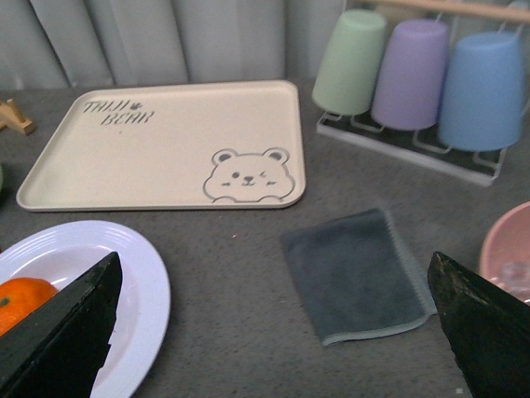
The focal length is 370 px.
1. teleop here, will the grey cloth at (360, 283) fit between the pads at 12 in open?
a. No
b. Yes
b
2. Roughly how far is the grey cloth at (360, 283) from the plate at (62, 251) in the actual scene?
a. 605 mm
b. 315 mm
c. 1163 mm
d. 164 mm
b
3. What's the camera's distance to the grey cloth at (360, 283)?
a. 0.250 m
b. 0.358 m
b
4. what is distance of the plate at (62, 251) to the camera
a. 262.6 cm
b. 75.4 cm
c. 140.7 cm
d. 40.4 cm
d
